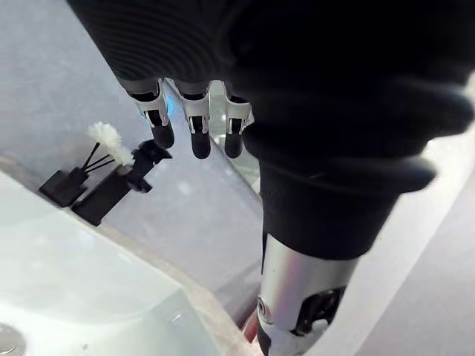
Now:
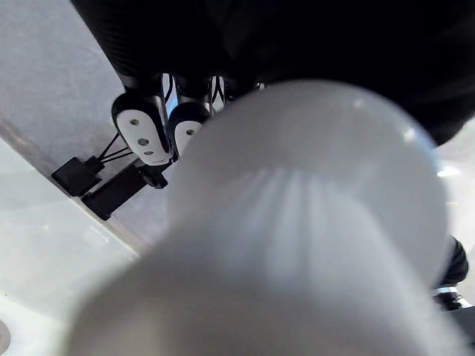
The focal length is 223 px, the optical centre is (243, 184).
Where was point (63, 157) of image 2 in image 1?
[48, 170]
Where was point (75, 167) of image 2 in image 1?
[61, 179]
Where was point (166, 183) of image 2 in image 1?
[150, 187]
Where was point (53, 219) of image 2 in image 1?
[47, 231]
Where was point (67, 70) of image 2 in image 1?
[39, 84]
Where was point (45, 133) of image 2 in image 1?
[26, 149]
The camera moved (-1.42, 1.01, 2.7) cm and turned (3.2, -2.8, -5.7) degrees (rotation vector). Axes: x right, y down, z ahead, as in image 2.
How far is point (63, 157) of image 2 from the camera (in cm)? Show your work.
Match in image 1: (48, 170)
Lens distortion: small
Corrected for the turn = (48, 170) rotated by (-3.2, 2.8, 5.7) degrees = (69, 165)
Shift in y = 165 - 157 = 8 px, too small to triangulate
Estimated depth ~ 35.9 cm
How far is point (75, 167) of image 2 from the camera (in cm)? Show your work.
Match in image 1: (61, 179)
Lens distortion: small
Corrected for the turn = (61, 179) rotated by (-3.2, 2.8, 5.7) degrees = (79, 175)
Shift in y = 175 - 167 = 8 px, too small to triangulate
Estimated depth ~ 30.1 cm
